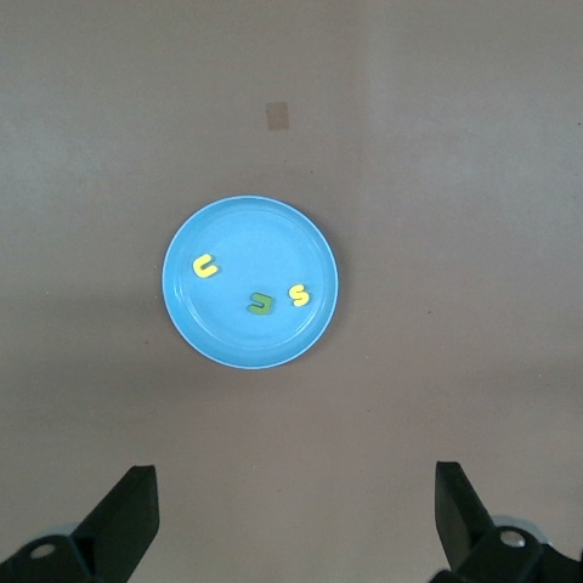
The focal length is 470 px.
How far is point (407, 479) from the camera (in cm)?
60.9
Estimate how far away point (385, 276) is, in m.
0.561
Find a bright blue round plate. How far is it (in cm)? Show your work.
Position in the image: (250, 278)
Edges: (187, 220), (312, 344)
Size in pixels = √((312 − 187)² + (344 − 220)²) = 176 px
Actual size ≈ 19.9 cm
Distance = focal length × actual size / size in pixels = 470 × 19.9 / 176 = 53.1 cm
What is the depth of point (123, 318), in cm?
56.1
